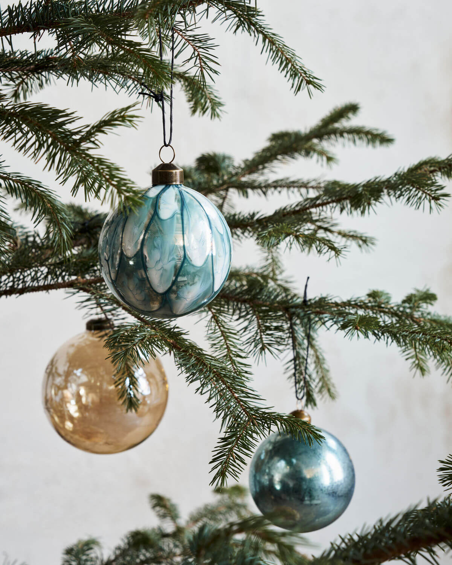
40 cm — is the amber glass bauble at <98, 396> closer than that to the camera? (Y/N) N
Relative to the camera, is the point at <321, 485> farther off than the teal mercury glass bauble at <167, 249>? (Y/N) Y
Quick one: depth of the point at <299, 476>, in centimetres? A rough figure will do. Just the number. 53
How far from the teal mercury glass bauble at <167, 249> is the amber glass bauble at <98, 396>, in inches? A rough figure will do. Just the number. 7
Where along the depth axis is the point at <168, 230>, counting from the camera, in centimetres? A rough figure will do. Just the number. 44
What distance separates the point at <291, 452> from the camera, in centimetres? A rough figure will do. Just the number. 54
